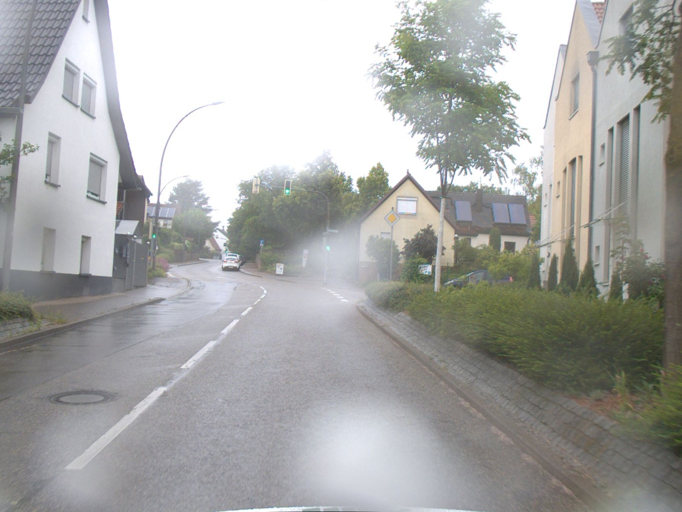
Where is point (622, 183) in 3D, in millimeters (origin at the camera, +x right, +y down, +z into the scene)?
(7402, -1812, 18292)

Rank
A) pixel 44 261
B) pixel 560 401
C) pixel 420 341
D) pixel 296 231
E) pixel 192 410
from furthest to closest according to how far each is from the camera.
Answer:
1. pixel 296 231
2. pixel 44 261
3. pixel 420 341
4. pixel 192 410
5. pixel 560 401

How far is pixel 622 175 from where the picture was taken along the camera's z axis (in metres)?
18.3

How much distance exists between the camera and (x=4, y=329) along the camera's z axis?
38.1ft

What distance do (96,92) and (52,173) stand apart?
3513 millimetres

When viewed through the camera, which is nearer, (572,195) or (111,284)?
(111,284)

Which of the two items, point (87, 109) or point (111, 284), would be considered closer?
point (87, 109)

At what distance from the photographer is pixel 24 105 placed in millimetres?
15583

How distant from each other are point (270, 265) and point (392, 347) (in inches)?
2247

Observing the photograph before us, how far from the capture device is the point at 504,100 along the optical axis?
15.8 m

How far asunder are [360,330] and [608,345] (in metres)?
8.08

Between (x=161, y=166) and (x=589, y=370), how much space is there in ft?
120

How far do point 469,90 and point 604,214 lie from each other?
22.4ft

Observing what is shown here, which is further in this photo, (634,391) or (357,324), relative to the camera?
(357,324)

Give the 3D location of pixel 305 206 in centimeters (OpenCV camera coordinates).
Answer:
(-336, -445, 6504)

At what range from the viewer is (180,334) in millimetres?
13053

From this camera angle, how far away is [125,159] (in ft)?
75.5

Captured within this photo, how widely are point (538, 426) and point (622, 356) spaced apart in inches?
43.3

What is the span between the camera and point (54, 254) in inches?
716

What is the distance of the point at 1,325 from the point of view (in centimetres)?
1159

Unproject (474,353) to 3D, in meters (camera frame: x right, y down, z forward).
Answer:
(1.75, 1.22, 9.11)

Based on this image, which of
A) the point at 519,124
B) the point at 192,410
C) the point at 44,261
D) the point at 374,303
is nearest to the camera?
the point at 192,410

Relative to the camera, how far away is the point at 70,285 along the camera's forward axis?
19.2m
